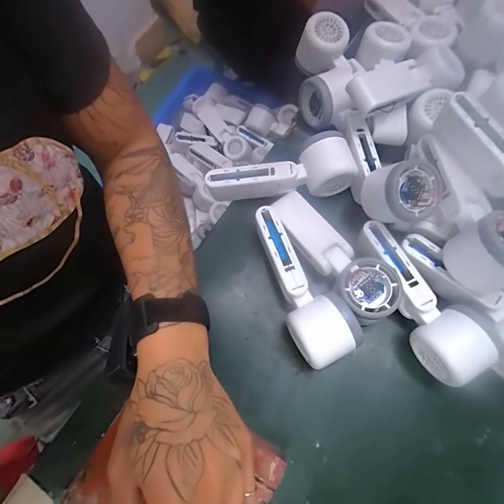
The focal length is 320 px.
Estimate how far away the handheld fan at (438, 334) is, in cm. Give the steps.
Endpoints: (377, 220), (465, 384)
Actual size ≈ 18.5 cm
Size in the image = √((465 − 377)² + (384 − 220)²) = 186 px
Distance from the camera = focal length × actual size ÷ size in the image = 320 × 18.5 ÷ 186 = 31.8 cm
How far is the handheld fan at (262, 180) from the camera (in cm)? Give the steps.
Endpoints: (214, 198), (351, 151)
Actual size ≈ 16.4 cm
Size in the image = √((351 − 214)² + (198 − 151)²) = 145 px
Distance from the camera = focal length × actual size ÷ size in the image = 320 × 16.4 ÷ 145 = 36.2 cm
